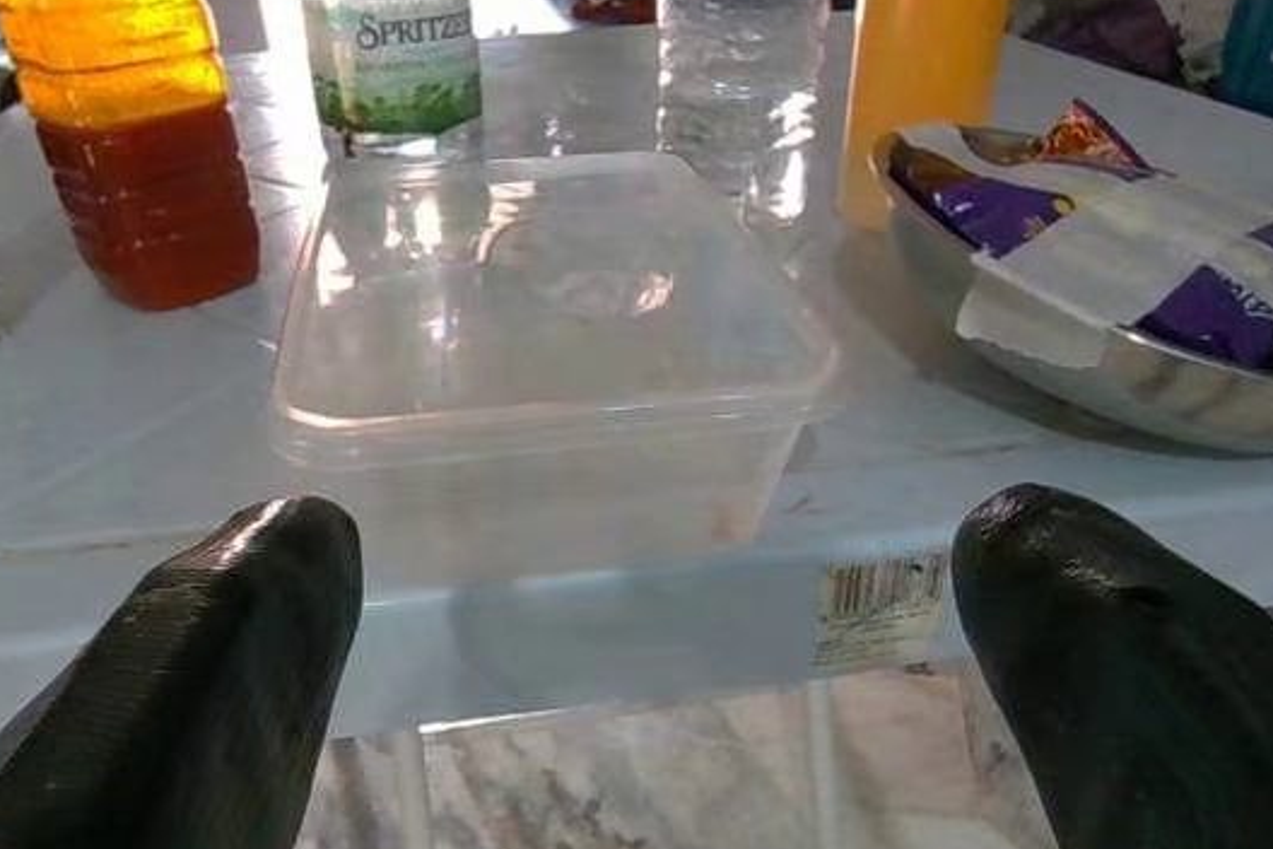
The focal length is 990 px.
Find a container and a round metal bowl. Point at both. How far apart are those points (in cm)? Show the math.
Container: pixel (100, 8), depth: about 30.5 cm
Round metal bowl: pixel (1165, 391), depth: about 23.2 cm
Offset in the image plane: about 31.7 cm
Depth offset = 30.5 - 23.2 = 7.3 cm
Total distance = sqrt(offset in the image plane^2 + depth offset^2) = sqrt(31.7^2 + 7.3^2) = 32.5 cm
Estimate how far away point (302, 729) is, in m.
0.084
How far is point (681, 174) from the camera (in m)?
0.323
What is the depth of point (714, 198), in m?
0.298
